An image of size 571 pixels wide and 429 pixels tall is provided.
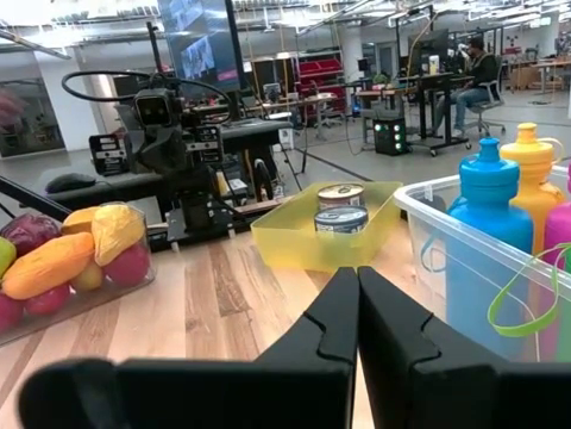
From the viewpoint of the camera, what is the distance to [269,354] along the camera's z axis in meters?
0.06

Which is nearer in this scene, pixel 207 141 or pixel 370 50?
pixel 207 141

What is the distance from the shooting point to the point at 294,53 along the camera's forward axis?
5.74 m

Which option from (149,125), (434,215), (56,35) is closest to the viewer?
(434,215)

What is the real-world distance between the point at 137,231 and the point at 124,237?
0.02 meters

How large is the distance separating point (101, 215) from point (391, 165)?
172.44 inches

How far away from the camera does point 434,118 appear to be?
5.07 metres

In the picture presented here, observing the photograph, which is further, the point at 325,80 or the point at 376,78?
the point at 325,80

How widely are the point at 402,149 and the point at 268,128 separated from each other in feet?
14.08

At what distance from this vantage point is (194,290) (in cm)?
58.2

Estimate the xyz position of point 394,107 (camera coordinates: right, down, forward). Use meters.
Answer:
(1.566, -1.527, 5.422)

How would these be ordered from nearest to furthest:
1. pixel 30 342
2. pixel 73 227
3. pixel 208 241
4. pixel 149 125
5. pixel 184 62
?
pixel 30 342 → pixel 149 125 → pixel 73 227 → pixel 208 241 → pixel 184 62

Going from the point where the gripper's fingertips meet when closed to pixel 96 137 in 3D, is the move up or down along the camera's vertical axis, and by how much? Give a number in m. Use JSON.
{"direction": "up", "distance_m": 0.131}

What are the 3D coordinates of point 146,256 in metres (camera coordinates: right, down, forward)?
(-0.214, 0.066, 0.622)

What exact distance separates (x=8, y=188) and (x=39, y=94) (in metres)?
5.79

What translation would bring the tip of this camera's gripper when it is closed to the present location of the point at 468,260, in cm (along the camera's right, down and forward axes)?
(12.7, 1.8, 19.2)

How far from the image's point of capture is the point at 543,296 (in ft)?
0.71

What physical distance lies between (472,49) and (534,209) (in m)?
5.29

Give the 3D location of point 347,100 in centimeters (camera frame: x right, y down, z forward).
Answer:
(100.6, -181.3, 610.4)

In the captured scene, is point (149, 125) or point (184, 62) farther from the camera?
point (184, 62)

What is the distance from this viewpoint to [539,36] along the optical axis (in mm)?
5629

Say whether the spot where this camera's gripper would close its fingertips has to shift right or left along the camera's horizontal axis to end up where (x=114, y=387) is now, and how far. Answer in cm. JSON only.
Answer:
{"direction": "left", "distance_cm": 3.6}

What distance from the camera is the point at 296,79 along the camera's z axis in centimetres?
583.0

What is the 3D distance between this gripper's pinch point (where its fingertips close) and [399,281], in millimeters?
432

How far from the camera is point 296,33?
18.557 ft

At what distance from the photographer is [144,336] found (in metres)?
0.49

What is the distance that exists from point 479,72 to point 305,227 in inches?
190.32
